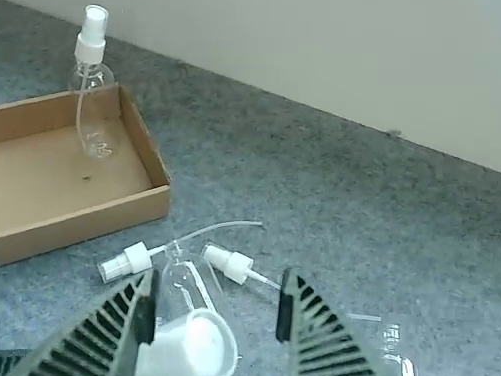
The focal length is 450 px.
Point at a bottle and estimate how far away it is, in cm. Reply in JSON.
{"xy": [91, 74], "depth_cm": 38.7}
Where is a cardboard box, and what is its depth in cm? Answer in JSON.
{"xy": [44, 197], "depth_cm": 41.8}
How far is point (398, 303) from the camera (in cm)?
37.3
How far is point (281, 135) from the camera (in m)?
0.489
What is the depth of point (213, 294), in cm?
36.8
